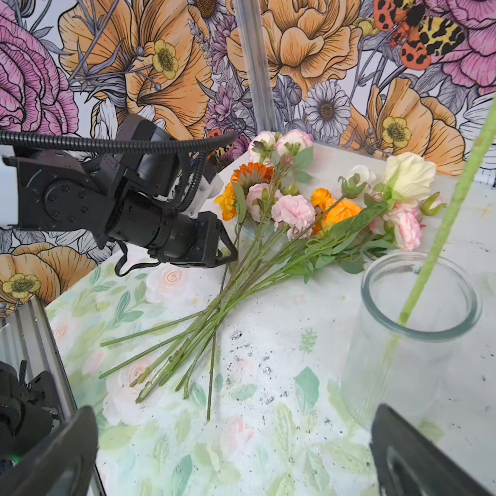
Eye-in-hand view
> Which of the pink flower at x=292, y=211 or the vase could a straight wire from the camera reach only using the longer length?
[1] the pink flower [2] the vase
[1] the pink flower
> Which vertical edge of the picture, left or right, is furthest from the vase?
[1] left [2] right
[1] left
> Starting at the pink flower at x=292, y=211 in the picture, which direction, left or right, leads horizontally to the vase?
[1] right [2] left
[1] right
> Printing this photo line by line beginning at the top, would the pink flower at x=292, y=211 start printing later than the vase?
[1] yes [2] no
[2] no
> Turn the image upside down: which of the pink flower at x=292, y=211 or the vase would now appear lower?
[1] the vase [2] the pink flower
[2] the pink flower
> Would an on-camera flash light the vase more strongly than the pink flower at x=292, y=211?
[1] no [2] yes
[2] yes
